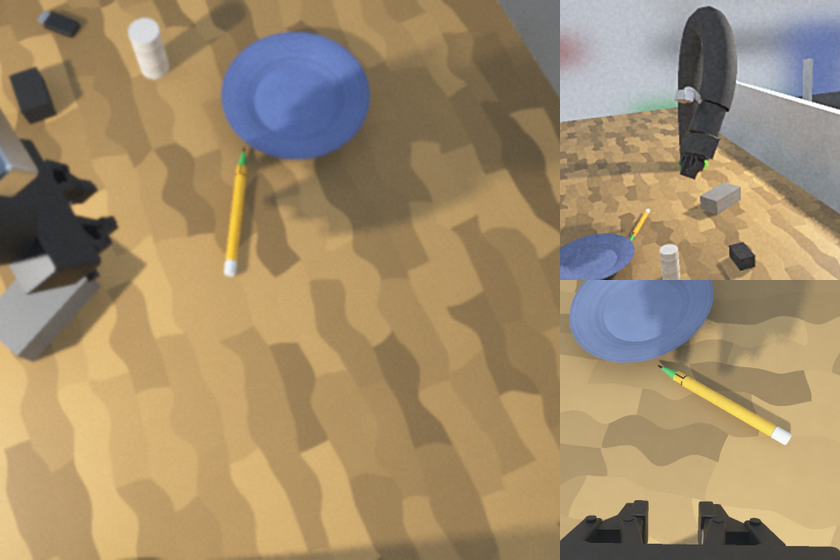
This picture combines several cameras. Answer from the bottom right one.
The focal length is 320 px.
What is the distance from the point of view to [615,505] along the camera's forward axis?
256 mm

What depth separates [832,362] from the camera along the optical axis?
28.8 cm

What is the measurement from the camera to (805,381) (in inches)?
11.15

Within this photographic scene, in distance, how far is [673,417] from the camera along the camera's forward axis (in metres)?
0.28

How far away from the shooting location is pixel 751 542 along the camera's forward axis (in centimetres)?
12.5

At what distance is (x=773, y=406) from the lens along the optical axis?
27.7 centimetres

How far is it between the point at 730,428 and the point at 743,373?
5.6 centimetres

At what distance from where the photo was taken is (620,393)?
0.30 meters

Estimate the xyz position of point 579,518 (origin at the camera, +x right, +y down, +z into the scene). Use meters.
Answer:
(-0.100, 0.082, 0.254)

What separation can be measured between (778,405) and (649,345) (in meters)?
0.13

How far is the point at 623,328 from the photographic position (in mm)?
327

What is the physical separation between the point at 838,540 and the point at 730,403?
0.13 meters

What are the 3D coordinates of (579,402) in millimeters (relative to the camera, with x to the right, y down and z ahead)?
(-117, -17, 301)

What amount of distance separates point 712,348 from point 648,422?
0.10 meters

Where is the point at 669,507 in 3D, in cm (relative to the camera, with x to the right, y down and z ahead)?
(-2.4, 7.0, 25.1)

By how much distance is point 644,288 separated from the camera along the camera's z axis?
0.35m
